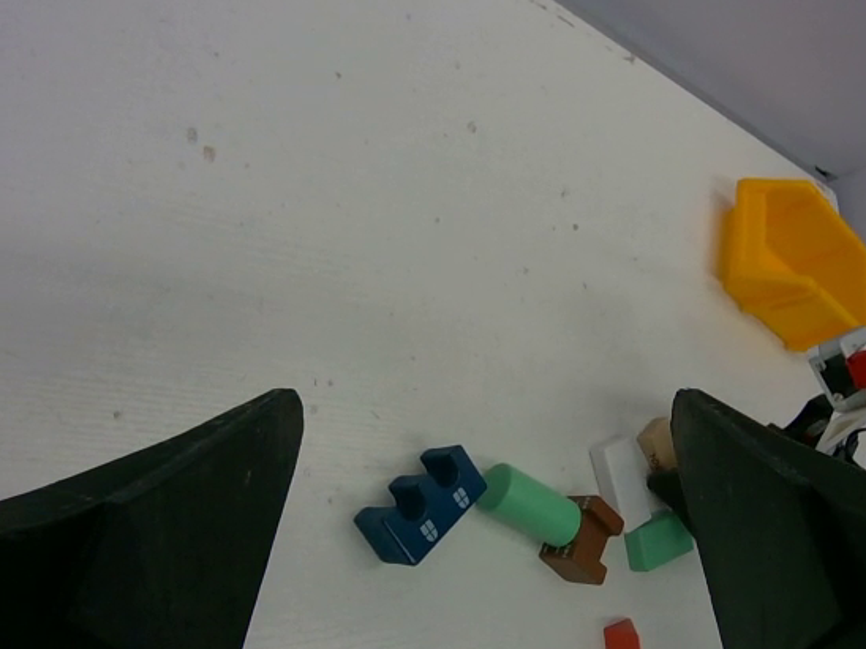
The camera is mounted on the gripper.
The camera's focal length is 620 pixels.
If we moved the brown block at <576, 561> instead of the camera, which way sideways would it need to go to be horizontally centred in the photo?
left

Is the blue block at <403, 531> situated farther than 0.068 m from the tips of the gripper's fingers, straight-line?
yes

Relative position in the image: is the blue block at <403, 531> right or left of the white block at <618, 460>?
left

Moving 0.03 m along the pointing direction, do the gripper's fingertips undershoot the brown block at <576, 561>?
yes

Toward the white block at <618, 460>: does the blue block at <403, 531> go closer to the camera or farther from the camera?
farther

Measured from the camera's view, what's the offset of the white block at <618, 460> from the green cylinder at <515, 498> in left/right, up/down and forward/back? (in m) Roughly is fine. Count left and up and forward as positive.
-0.07, +0.00, +0.09

Taking the white block at <618, 460> as the starting point, is the brown block at <576, 561> up or down in the frame?
down

